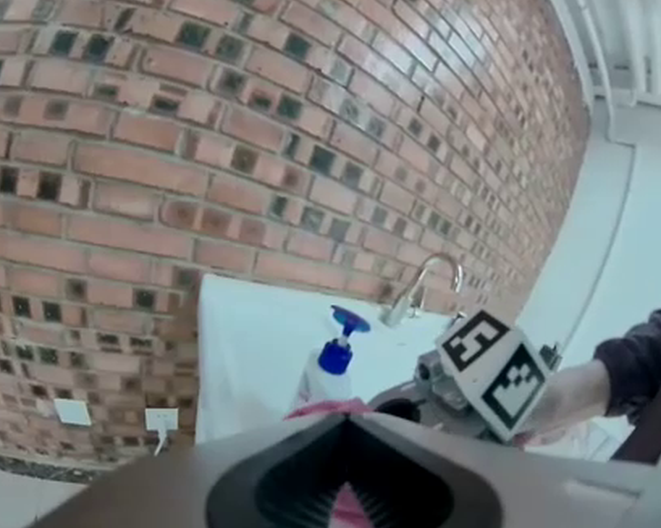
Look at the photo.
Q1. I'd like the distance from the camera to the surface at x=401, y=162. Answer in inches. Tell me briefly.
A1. The camera sees the surface at x=401, y=162 at a depth of 22.8 in.

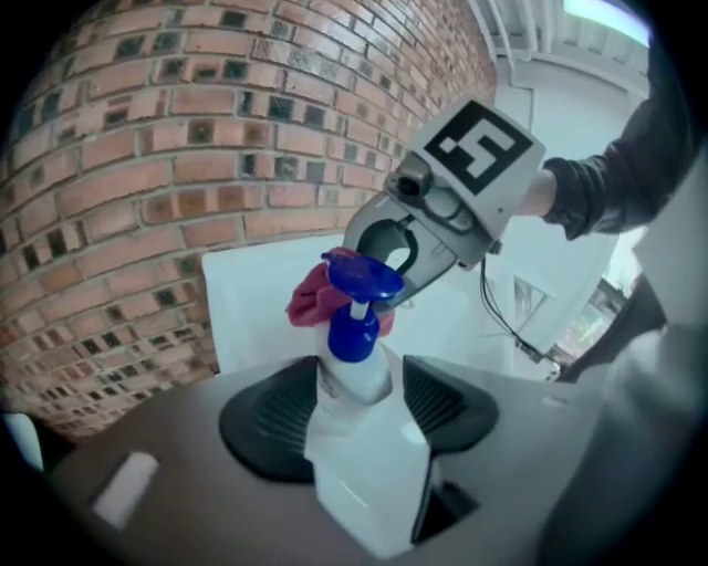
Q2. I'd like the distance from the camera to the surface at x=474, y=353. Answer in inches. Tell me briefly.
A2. The camera sees the surface at x=474, y=353 at a depth of 10.7 in.

